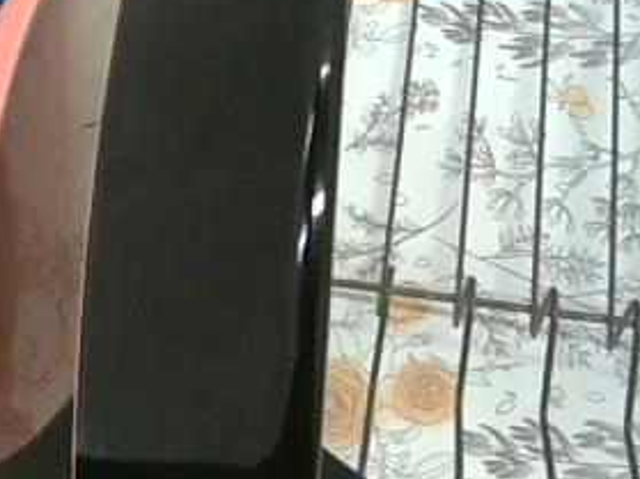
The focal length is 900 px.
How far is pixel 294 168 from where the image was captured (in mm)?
85

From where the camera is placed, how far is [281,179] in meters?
0.085

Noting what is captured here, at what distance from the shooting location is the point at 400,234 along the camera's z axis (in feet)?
1.344

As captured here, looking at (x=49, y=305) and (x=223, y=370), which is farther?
(x=49, y=305)

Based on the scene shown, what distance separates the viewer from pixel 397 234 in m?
0.409

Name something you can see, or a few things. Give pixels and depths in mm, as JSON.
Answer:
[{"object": "pink plate", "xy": [21, 250], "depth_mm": 194}, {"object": "dark plate", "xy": [216, 124], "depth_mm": 87}]

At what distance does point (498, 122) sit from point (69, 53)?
0.866ft

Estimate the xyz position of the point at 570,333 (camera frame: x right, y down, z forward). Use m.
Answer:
(0.107, 0.041, 0.409)

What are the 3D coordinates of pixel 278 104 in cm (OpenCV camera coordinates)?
(-0.4, -1.3, 8.6)

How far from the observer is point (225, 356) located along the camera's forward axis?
0.272 ft

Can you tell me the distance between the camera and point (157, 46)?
0.091 m

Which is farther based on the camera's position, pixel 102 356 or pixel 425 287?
pixel 425 287

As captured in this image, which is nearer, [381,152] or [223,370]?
[223,370]

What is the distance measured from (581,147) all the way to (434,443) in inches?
6.15

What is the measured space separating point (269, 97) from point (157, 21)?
1.6 cm

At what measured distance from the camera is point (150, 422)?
0.274 ft

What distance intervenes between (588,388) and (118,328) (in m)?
0.348

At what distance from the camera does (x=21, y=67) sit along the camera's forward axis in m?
0.187
